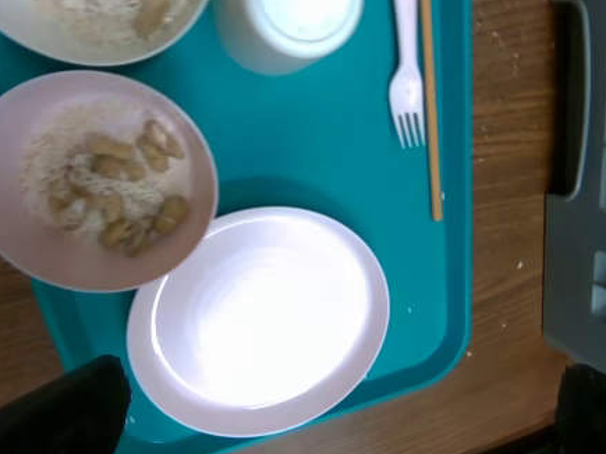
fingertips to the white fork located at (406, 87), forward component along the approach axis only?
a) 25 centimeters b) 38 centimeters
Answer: a
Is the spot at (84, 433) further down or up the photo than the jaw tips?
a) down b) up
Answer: a
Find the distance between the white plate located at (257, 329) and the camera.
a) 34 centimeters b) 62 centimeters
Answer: a
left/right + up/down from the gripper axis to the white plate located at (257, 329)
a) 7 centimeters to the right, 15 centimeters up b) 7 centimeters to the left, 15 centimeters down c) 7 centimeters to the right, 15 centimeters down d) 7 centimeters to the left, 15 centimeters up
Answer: b
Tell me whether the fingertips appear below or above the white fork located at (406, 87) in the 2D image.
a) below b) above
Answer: a
